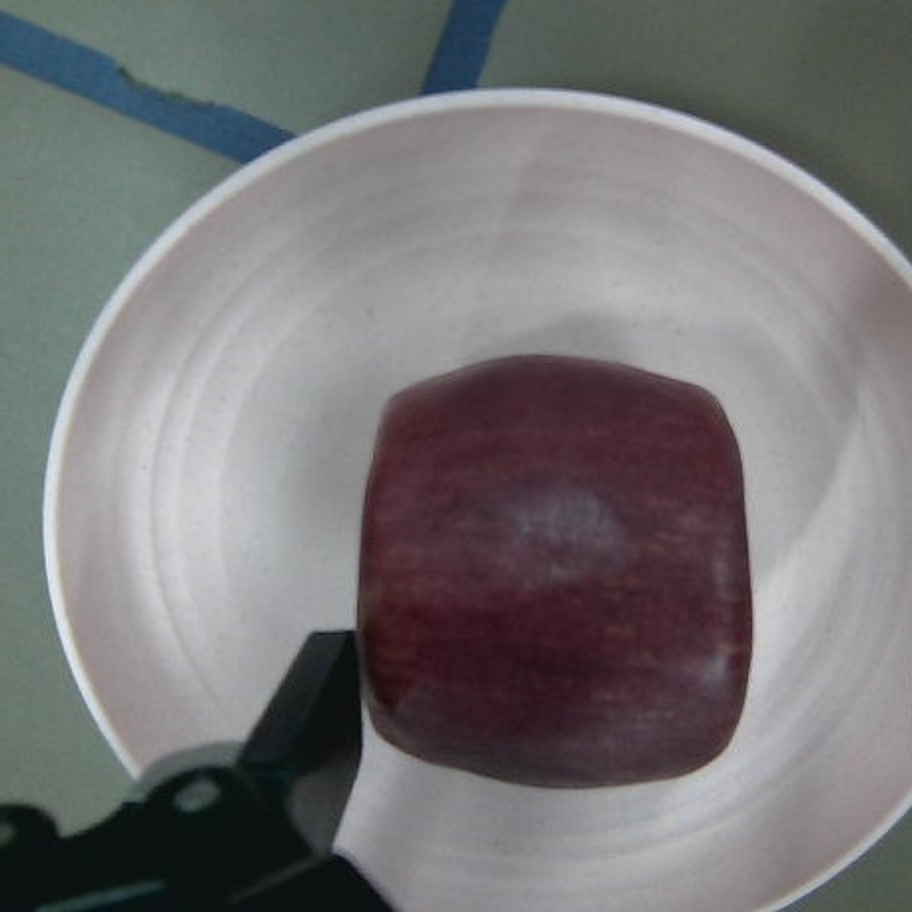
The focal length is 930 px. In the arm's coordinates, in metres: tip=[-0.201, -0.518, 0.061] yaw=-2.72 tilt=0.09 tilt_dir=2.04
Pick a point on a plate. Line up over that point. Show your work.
Plate: at (422, 238)
Going straight down, the gripper lands at: (636, 656)
Error right in the picture: about -0.039 m
Error up in the picture: about 0.066 m
Picture right, in the arm's axes = (cos(yaw), sin(yaw)) = (cos(-2.72), sin(-2.72)) = (-0.912, -0.409)
Picture up, in the arm's axes = (-sin(yaw), cos(yaw)) = (0.409, -0.912)
Move = error right * picture right + error up * picture up = -0.039 * (-0.912, -0.409) + 0.066 * (0.409, -0.912) = (0.063, -0.044) m
Goal = tip + move = (-0.201, -0.518) + (0.063, -0.044) = (-0.138, -0.562) m
Length of the move = sqrt(0.063^2 + (-0.044)^2) = 0.077 m
Lined up before the move (within 0.02 m)? 0.077 >= 0.02, so no
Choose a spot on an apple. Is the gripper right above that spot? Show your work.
Apple: at (555, 593)
Going straight down, the gripper lands at: (636, 656)
Error right in the picture: about -0.012 m
Error up in the picture: about 0.023 m
Picture right, in the arm's axes = (cos(yaw), sin(yaw)) = (cos(-2.72), sin(-2.72)) = (-0.912, -0.409)
Picture up, in the arm's axes = (-sin(yaw), cos(yaw)) = (0.409, -0.912)
Move = error right * picture right + error up * picture up = -0.012 * (-0.912, -0.409) + 0.023 * (0.409, -0.912) = (0.020, -0.016) m
Goal = tip + move = (-0.201, -0.518) + (0.020, -0.016) = (-0.181, -0.534) m
Length of the move = sqrt(0.020^2 + (-0.016)^2) = 0.026 m
Lined up (within 0.02 m)? 0.026 >= 0.02, so no
